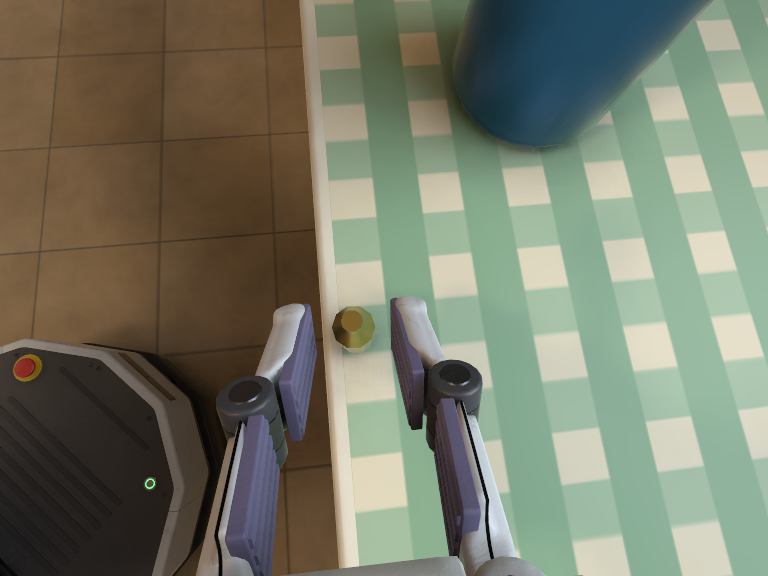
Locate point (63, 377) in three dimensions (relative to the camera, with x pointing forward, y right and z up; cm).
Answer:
(65.6, -57.1, -16.0)

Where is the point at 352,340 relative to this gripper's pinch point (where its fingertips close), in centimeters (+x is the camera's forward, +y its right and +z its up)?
(1.0, -0.1, 0.2)

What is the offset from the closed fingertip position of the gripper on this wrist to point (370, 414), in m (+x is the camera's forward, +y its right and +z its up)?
(0.053, 0.004, -0.042)

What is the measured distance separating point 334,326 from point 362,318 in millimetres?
13

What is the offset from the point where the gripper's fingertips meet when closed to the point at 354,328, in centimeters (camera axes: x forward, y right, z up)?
(-0.2, 0.1, 0.8)

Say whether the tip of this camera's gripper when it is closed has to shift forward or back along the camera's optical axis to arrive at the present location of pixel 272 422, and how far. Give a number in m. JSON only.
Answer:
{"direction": "back", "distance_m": 0.036}

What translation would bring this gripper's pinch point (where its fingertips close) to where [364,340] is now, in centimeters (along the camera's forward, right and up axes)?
(1.3, 0.3, 0.1)

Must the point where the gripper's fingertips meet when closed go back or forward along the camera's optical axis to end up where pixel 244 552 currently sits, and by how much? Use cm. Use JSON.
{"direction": "back", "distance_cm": 6.6}

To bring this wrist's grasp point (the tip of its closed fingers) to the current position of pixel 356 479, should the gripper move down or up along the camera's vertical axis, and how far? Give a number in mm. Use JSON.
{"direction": "down", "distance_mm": 71}

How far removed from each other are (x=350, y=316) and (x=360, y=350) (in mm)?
43

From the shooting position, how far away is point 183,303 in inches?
37.22

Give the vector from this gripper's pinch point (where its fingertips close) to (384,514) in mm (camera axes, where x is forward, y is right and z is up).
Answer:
(43, 11, -87)

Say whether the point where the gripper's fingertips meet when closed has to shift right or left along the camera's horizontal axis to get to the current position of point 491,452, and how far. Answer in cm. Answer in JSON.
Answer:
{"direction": "right", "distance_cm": 6.5}

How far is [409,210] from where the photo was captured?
0.212m

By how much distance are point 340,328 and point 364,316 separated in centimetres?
1.0

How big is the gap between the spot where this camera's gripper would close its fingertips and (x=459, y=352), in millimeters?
81

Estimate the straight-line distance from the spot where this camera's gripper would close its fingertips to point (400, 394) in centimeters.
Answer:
6.7

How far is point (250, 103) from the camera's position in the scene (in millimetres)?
1078

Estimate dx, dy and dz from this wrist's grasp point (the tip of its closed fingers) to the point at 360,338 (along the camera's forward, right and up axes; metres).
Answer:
(0.010, 0.002, 0.002)

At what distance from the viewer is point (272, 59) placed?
1114mm
